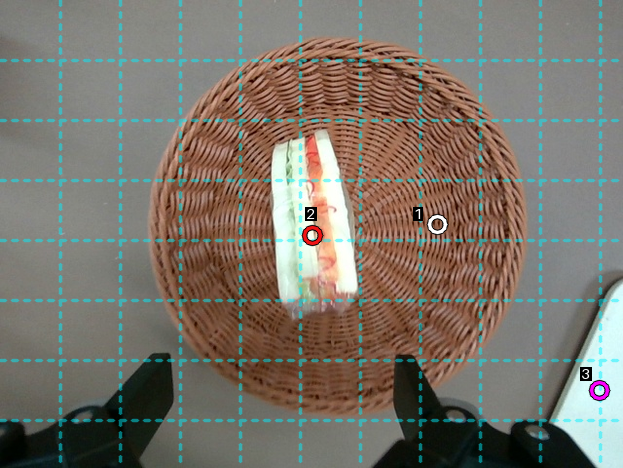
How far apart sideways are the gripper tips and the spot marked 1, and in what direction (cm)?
right: 12.2

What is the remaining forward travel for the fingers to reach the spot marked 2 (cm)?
7.9

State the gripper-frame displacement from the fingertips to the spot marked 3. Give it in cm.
right: 28.6; down: 12.4; forward: 17.7

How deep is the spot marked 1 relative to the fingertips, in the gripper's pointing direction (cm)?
17.7

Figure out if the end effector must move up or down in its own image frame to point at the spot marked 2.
up

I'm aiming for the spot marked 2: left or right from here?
right

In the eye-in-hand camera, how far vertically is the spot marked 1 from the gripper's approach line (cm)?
up: 3.6

